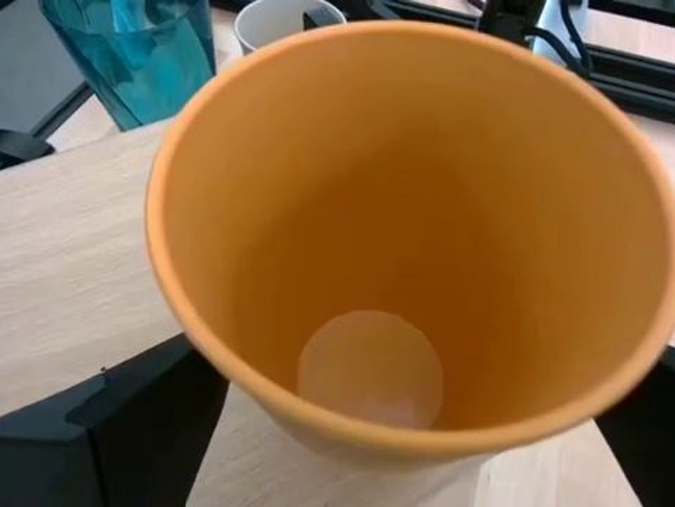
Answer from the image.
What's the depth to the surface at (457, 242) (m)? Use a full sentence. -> The surface at (457, 242) lies at roughly 0.121 m from the camera.
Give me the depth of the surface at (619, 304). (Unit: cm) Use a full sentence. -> The range from the camera to the surface at (619, 304) is 7.1 cm.
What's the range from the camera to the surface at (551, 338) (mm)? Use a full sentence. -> The surface at (551, 338) has a depth from the camera of 89 mm.
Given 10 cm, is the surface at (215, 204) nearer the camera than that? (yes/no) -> yes
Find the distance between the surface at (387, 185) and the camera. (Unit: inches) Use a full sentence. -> The depth of the surface at (387, 185) is 4.6 in.
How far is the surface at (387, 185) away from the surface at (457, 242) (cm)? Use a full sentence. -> The distance separating the surface at (387, 185) and the surface at (457, 242) is roughly 2.5 cm.
